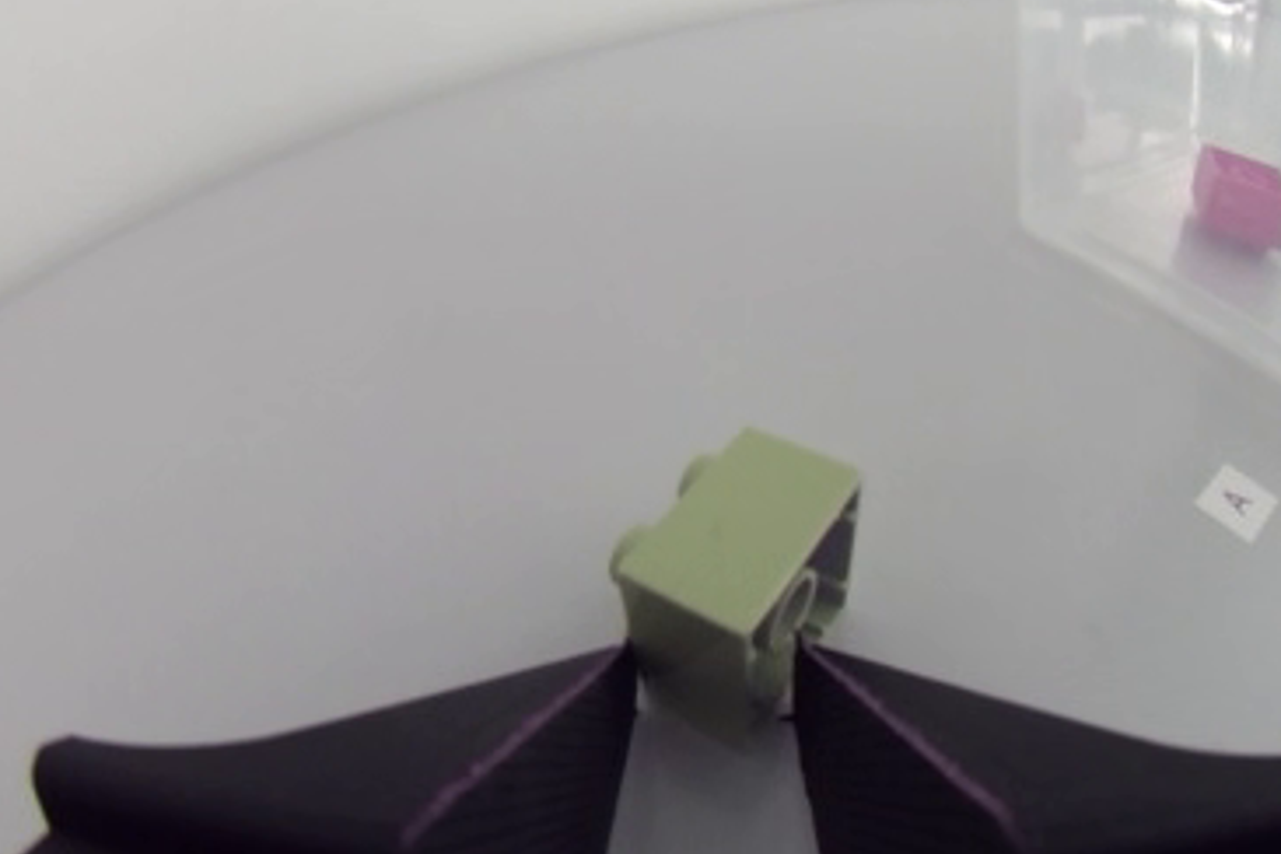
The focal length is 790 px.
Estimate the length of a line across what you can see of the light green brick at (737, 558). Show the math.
Actual span ≈ 3.5 cm
Edge pixels: (674, 681), (796, 444)
Apparent span = √((796 − 674)² + (681 − 444)²) = 267 px
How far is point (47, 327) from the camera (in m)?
0.222
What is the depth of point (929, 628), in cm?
12.4
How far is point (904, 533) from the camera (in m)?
0.139
